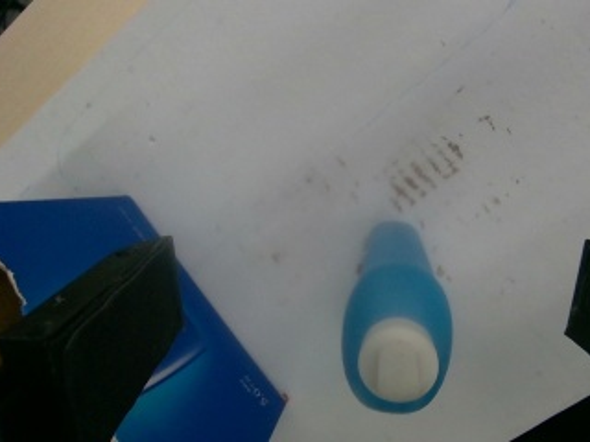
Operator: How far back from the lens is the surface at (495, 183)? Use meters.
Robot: 0.315 m
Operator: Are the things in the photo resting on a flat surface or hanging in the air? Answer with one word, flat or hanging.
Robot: Flat
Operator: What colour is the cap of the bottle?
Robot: White or off-white
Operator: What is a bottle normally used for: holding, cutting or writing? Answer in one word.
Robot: Holding
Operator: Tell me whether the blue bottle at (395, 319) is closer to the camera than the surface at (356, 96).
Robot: yes
